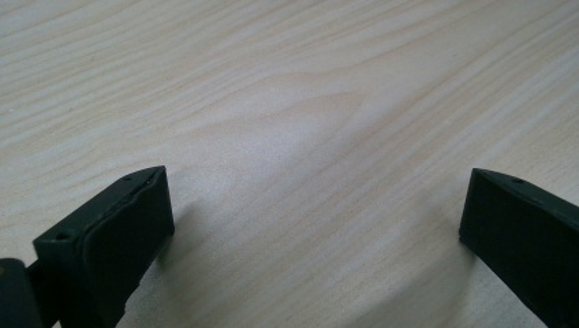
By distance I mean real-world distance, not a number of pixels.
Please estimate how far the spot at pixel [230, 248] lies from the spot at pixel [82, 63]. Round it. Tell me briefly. 4 inches or so.
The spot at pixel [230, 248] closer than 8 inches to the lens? Yes.
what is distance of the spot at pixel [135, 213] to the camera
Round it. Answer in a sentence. Its depth is about 3 inches.
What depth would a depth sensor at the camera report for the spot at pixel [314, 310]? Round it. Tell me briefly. 3 inches.
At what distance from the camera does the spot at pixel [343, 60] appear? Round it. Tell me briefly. 5 inches.
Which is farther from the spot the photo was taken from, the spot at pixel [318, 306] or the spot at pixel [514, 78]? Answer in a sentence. That's the spot at pixel [514, 78].
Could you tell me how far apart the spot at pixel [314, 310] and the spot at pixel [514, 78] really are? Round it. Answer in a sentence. They're about 5 inches apart.
